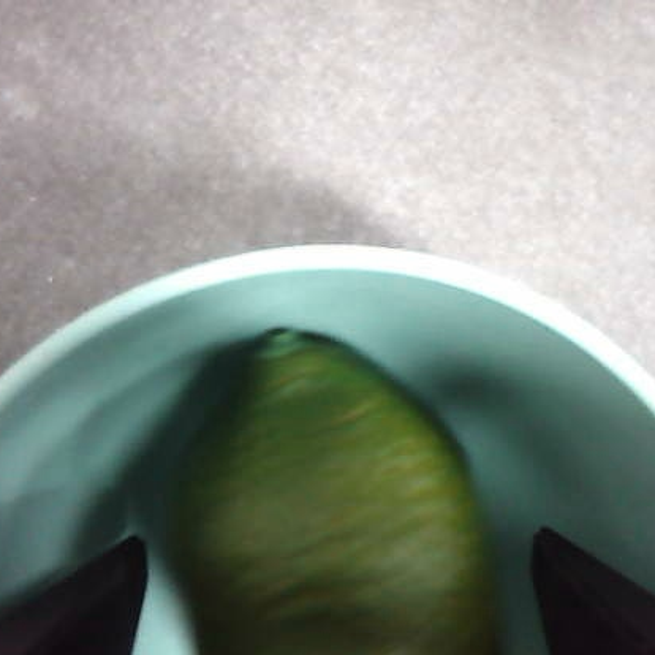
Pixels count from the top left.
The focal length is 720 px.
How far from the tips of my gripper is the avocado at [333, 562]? 2.3 centimetres
